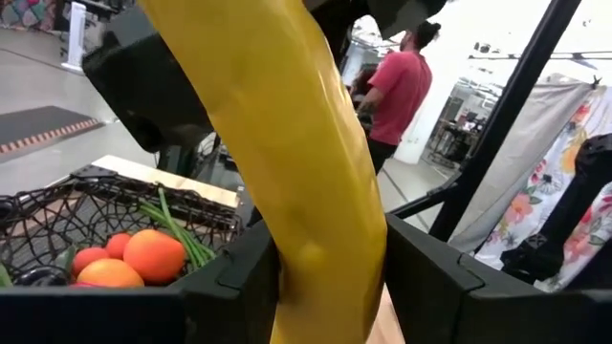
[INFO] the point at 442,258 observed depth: 7.1 centimeters.
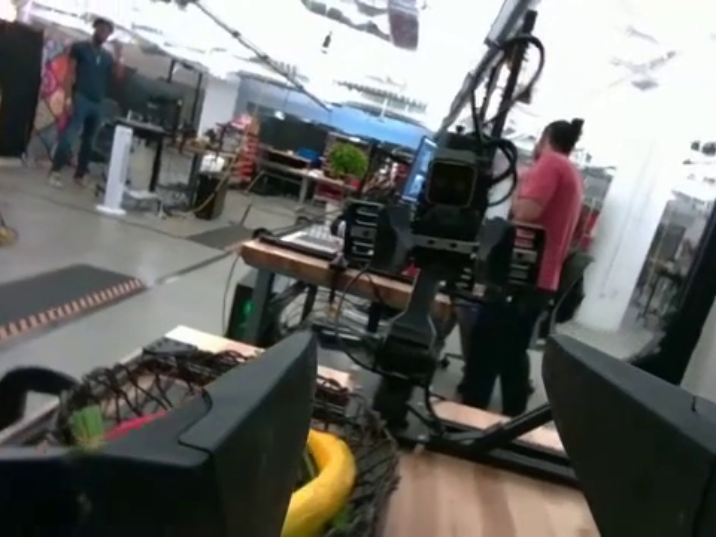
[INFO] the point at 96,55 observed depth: 524.6 centimeters.
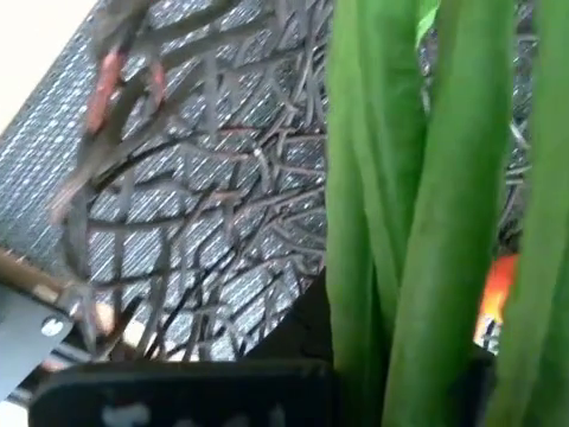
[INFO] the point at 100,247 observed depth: 22.7 centimeters.
